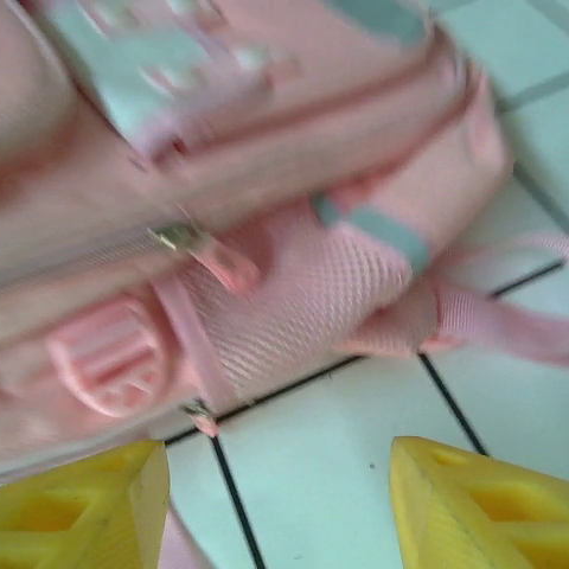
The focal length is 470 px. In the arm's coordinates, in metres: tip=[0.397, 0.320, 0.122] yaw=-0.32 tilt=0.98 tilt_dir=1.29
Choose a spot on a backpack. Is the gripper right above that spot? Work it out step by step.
Backpack: pixel (157, 202)
Spot straight below the gripper: (292, 507)
Error right in the image ≈ -0.039 m
Error up in the image ≈ 0.087 m
Image right, in the arm's axes = (cos(yaw), sin(yaw)) = (cos(-0.32), sin(-0.32)) = (0.949, -0.315)
Image up, in the arm's axes = (-sin(yaw), cos(yaw)) = (0.315, 0.949)
Move = error right * image right + error up * image up = -0.039 * (0.949, -0.315) + 0.087 * (0.315, 0.949) = (-0.010, 0.095) m
New position = tip + move = (0.397, 0.320) + (-0.010, 0.095) = (0.387, 0.415) m
Distance to move = sqrt((-0.010)^2 + 0.095^2) = 0.096 m
Lined up (within 0.02 m)? 0.096 >= 0.02, so no
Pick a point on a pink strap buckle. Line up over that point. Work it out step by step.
Pink strap buckle: pixel (107, 355)
Spot straight below the gripper: (292, 507)
Error right in the image ≈ -0.058 m
Error up in the image ≈ 0.043 m
Image right, in the arm's axes = (cos(yaw), sin(yaw)) = (cos(-0.32), sin(-0.32)) = (0.949, -0.315)
Image up, in the arm's axes = (-sin(yaw), cos(yaw)) = (0.315, 0.949)
Move = error right * image right + error up * image up = -0.058 * (0.949, -0.315) + 0.043 * (0.315, 0.949) = (-0.041, 0.059) m
New position = tip + move = (0.397, 0.320) + (-0.041, 0.059) = (0.356, 0.379) m
Distance to move = sqrt((-0.041)^2 + 0.059^2) = 0.072 m
Already lined up (within 0.02 m)? 0.072 >= 0.02, so no
